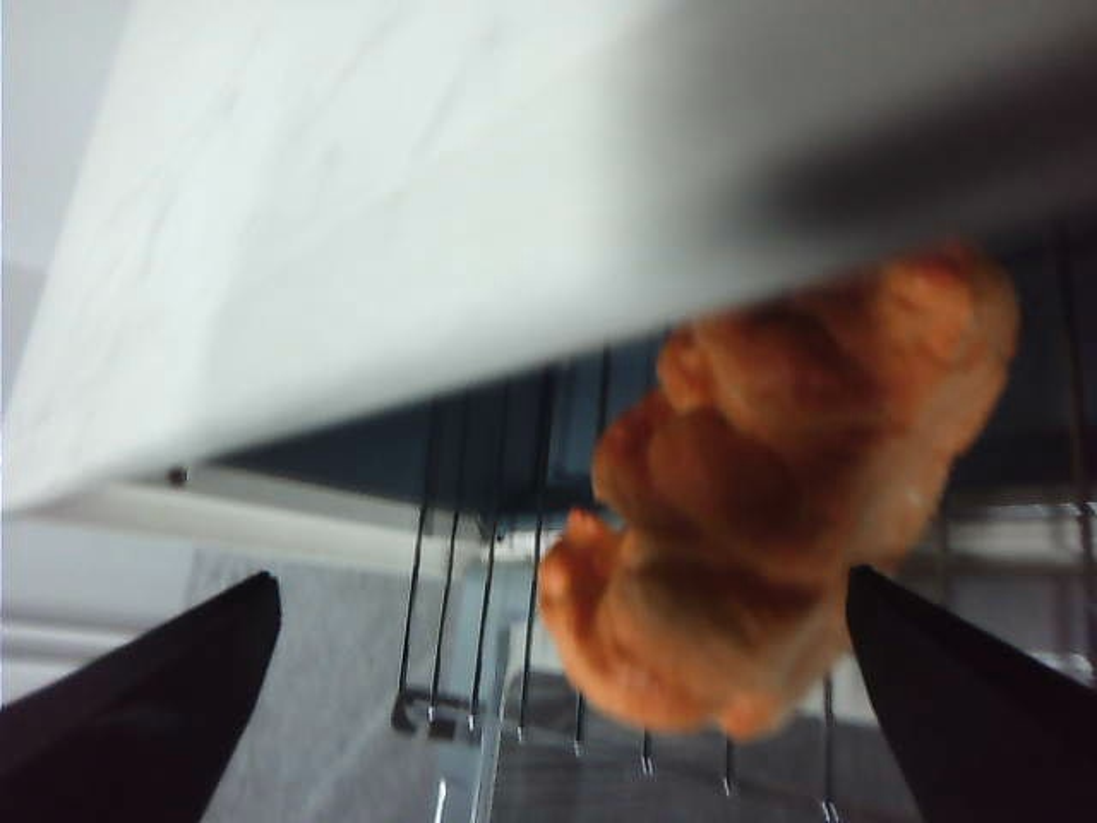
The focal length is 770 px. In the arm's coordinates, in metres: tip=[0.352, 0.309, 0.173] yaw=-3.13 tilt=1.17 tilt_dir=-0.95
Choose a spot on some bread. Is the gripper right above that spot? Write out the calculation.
Bread: at (806, 424)
Spot straight below the gripper: (640, 609)
Offset right in the image ≈ 0.033 m
Offset up in the image ≈ 0.024 m
Image right, in the arm's axes = (cos(yaw), sin(yaw)) = (cos(-3.13), sin(-3.13)) = (-1.000, -0.012)
Image up, in the arm's axes = (-sin(yaw), cos(yaw)) = (0.012, -1.000)
Move = offset right * image right + offset up * image up = 0.033 * (-1.000, -0.012) + 0.024 * (0.012, -1.000) = (-0.033, -0.024) m
Goal = tip + move = (0.352, 0.309) + (-0.033, -0.024) = (0.319, 0.285) m
Distance to move = sqrt((-0.033)^2 + (-0.024)^2) = 0.041 m
Lined up (within 0.02 m)? 0.041 >= 0.02, so no
